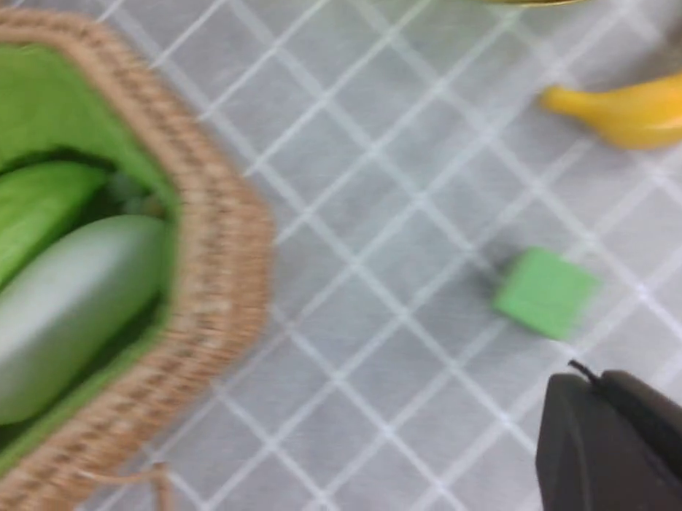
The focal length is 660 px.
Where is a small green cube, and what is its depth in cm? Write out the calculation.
Location: (547, 291)
Opposite edges: (510, 273), (580, 312)
Span in the image = sqrt((580 - 510)^2 + (312 - 273)^2) = 80 px
Physical span: about 3.6 cm
Distance = focal length * physical span / span in the image = 660 * 3.6 / 80 = 29.7 cm
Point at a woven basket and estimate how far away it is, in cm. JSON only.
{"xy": [226, 227], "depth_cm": 22.8}
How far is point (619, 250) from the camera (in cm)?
35.2
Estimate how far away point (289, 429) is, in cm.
34.9
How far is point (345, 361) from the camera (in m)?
0.351
